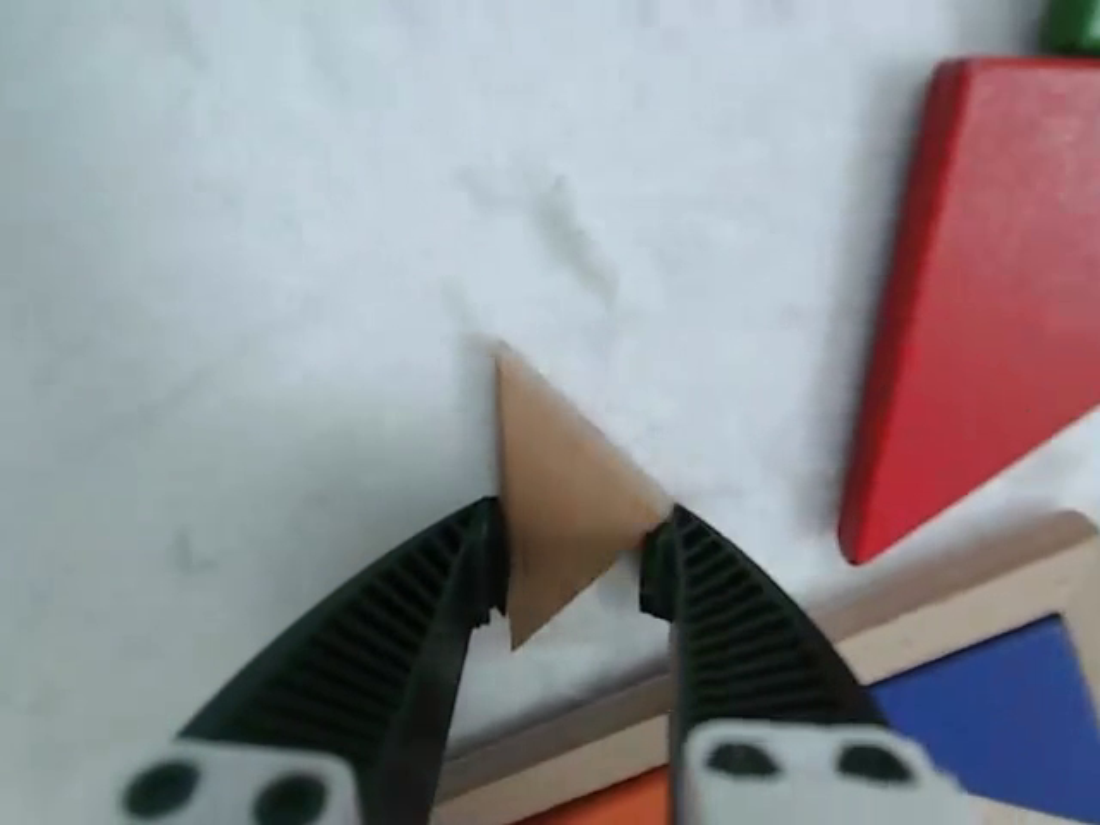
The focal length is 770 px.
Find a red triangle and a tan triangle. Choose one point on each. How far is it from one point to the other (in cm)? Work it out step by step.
Red triangle: pixel (987, 348), depth ≈ 11.1 cm
Tan triangle: pixel (581, 506), depth ≈ 12.5 cm
Gap across the image ≈ 6.3 cm
Depth gap = 12.5 - 11.1 = 1.4 cm
Total distance = √(gap across the image² + depth gap²) = √(6.3² + 1.4²) = 6.5 cm
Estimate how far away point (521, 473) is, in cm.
12.4
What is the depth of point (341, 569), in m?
0.137
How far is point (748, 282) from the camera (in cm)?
11.5
